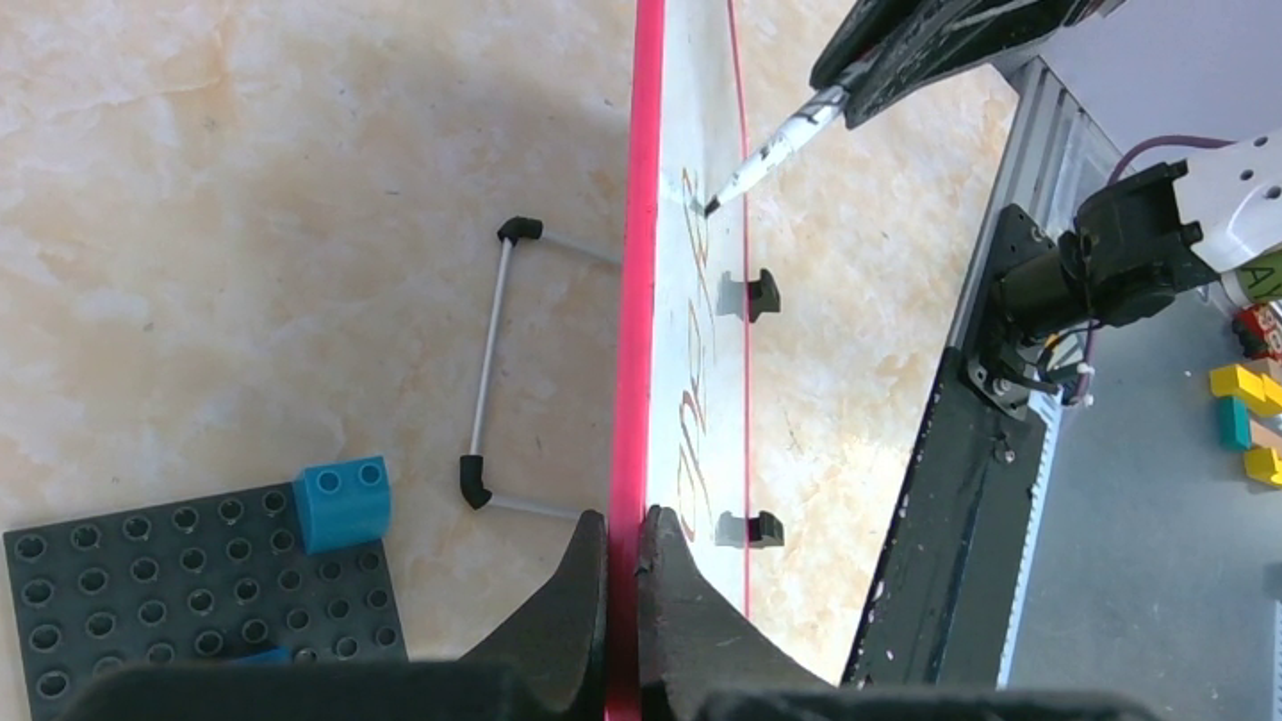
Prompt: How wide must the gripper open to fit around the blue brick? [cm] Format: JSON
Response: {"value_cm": 3.4}

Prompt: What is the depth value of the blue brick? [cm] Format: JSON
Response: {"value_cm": 29.9}

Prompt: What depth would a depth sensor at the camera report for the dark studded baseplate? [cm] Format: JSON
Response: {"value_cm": 28.2}

